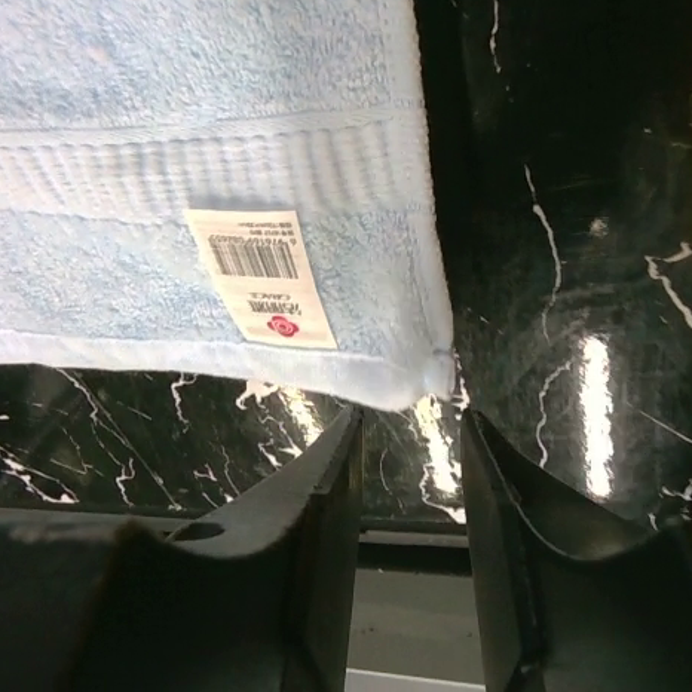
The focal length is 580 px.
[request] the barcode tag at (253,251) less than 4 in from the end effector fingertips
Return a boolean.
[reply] true
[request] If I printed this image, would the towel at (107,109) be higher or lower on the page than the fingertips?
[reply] higher
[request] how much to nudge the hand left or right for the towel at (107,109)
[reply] left: 7.3 cm
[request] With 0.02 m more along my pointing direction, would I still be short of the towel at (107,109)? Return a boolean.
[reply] true
